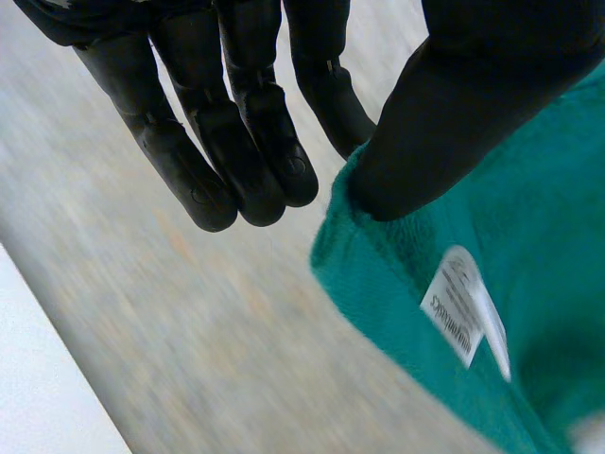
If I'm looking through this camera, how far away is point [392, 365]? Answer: Around 54.0 cm
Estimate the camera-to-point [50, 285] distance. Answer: Around 56.6 cm
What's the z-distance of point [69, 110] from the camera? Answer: Around 60.4 cm
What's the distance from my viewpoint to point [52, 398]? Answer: Around 48.6 cm
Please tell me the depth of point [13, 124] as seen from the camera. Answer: Around 60.4 cm
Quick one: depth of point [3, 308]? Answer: Around 50.6 cm
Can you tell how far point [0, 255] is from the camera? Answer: Around 56.1 cm
